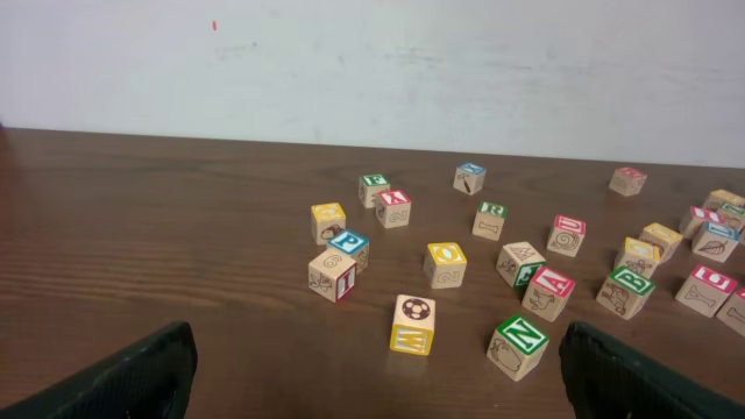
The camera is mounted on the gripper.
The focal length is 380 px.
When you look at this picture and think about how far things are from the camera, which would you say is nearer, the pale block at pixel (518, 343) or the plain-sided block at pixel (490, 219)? the pale block
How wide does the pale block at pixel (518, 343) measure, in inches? 1.5 in
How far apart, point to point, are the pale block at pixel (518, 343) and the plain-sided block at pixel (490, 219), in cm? 17.0 cm
